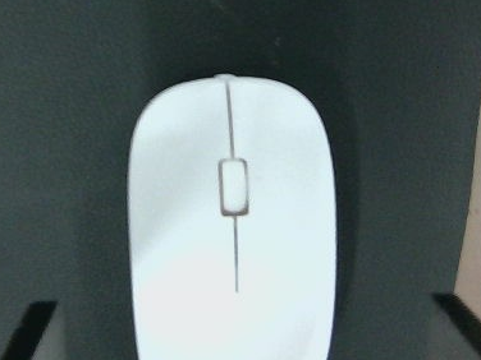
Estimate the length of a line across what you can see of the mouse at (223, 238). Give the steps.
Physical size ≈ 5.8 cm
Opposite edges: (128, 238), (335, 238)
Size in the image = 335 − 128 = 207 px
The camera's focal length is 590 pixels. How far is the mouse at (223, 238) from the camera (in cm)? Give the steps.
Distance = focal length × physical size ÷ size in the image = 590 × 5.8 ÷ 207 = 16.5 cm
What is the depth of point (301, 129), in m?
0.162
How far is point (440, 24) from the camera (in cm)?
17.3
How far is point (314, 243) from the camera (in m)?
0.165
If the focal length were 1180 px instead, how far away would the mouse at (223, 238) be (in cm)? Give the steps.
Distance = focal length × physical size ÷ size in the image = 1180 × 5.8 ÷ 207 = 33.1 cm
